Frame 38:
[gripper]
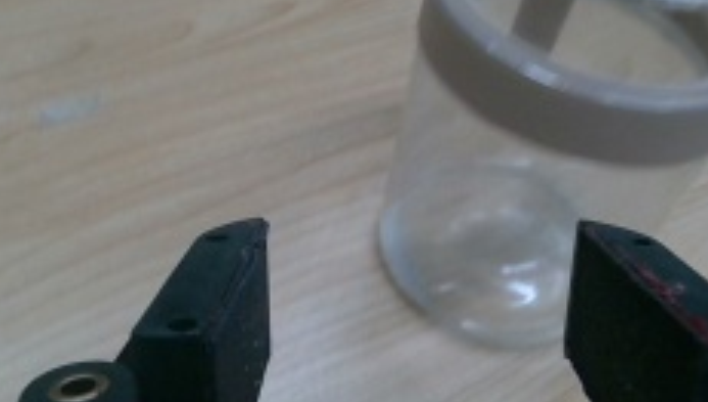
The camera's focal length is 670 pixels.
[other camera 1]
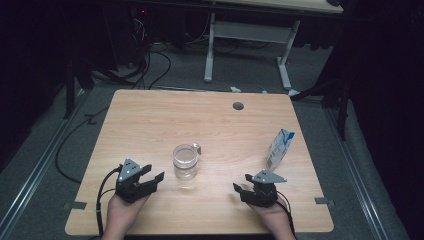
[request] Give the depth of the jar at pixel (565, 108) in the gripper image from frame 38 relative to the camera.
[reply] 5.9 inches
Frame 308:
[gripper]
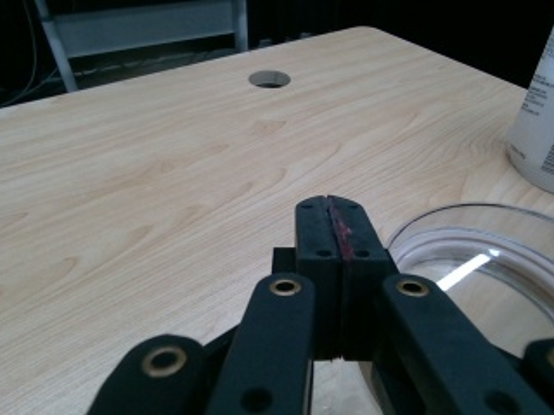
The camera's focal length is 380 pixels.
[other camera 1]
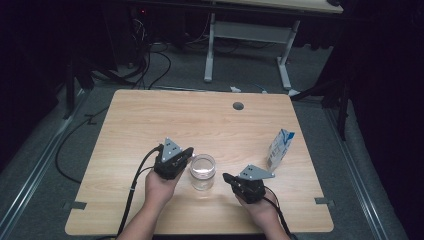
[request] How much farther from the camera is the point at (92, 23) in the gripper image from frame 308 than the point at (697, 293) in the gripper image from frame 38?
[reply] 50.6 inches
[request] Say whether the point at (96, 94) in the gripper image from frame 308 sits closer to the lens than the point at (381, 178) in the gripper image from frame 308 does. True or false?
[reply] false
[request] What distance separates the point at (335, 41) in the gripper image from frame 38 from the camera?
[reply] 11.6 inches
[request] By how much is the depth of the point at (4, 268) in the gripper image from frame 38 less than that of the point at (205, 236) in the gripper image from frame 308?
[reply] 2.6 inches
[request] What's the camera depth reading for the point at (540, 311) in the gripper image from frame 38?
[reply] 8.1 inches
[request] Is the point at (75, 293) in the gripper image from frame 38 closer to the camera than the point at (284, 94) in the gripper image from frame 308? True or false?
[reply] true
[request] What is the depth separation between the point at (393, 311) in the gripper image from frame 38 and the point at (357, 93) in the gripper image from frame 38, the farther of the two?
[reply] 2.8 inches
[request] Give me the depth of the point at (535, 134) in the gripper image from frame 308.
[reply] 11.5 inches
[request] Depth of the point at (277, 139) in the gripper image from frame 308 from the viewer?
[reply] 13.8 inches
